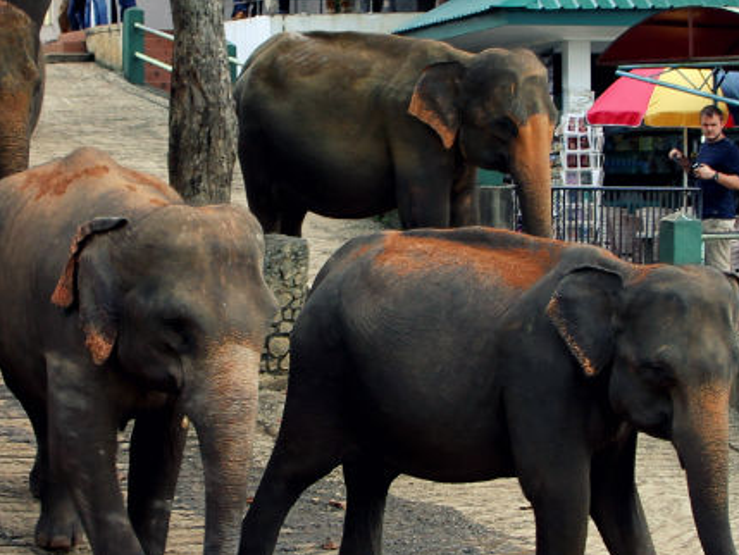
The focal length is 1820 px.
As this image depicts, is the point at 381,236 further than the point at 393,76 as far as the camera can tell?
No

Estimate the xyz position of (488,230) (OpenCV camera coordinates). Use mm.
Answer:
(500, -204, 7822)

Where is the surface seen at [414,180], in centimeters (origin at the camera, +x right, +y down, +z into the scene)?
(28, -63, 1178)

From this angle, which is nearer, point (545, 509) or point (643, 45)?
point (545, 509)

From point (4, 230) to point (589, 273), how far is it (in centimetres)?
255

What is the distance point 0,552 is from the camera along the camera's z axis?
7.84 metres

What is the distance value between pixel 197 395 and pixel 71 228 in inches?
48.2

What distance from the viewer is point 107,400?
267 inches

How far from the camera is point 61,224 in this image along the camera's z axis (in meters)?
7.32

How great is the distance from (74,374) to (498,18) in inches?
525

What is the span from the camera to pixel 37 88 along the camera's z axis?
11.9 m

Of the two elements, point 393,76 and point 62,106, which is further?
point 62,106

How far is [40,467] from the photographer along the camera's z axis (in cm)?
818

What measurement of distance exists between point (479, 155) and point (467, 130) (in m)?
0.18

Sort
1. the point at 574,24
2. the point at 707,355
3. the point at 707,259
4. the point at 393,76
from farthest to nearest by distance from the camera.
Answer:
the point at 574,24 → the point at 707,259 → the point at 393,76 → the point at 707,355

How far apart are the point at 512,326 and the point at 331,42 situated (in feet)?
18.6

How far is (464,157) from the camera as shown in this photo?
11602mm

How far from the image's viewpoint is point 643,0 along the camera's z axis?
1941 cm

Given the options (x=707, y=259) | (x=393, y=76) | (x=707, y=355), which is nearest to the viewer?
(x=707, y=355)

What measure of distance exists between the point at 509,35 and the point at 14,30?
394 inches

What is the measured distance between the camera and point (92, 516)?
22.3 ft

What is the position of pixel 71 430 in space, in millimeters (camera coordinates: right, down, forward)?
(-1113, 570, 6769)

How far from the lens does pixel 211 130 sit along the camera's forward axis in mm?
11775
